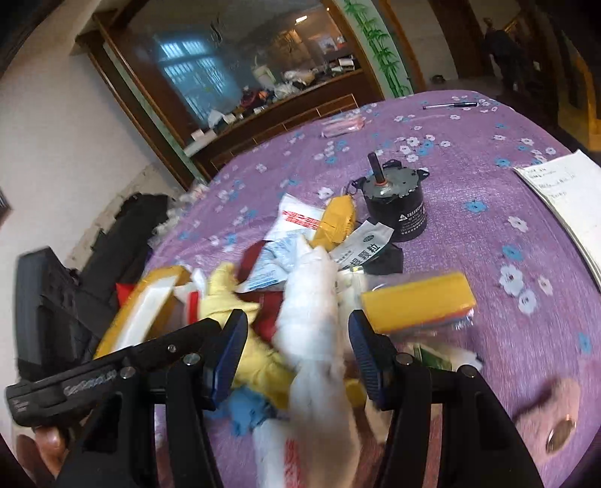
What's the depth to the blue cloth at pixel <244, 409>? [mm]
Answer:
134 mm.
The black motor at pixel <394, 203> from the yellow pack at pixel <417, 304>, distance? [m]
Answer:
0.090 m.
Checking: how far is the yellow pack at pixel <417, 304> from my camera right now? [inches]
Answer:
5.1 in.
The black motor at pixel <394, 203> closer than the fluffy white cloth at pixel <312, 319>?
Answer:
No.
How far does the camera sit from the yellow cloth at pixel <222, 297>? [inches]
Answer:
6.8 in.
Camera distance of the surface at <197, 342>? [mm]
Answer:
123 mm.
